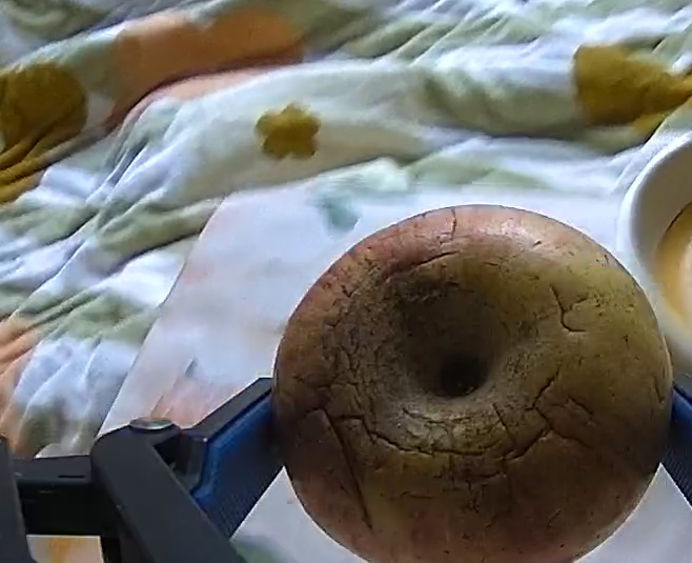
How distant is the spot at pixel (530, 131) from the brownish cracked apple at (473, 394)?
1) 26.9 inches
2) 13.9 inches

1)

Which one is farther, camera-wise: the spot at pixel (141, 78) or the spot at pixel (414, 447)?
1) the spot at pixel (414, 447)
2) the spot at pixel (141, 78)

2)

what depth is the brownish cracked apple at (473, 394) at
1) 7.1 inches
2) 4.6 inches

2)

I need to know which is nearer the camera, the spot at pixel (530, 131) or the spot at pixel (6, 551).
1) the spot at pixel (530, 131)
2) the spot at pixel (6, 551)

2)

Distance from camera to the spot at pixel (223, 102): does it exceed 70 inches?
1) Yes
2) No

2)

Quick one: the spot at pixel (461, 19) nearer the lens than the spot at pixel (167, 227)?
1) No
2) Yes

1)

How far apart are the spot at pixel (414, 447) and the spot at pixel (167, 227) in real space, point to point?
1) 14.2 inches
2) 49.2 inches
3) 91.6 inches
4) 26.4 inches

4)

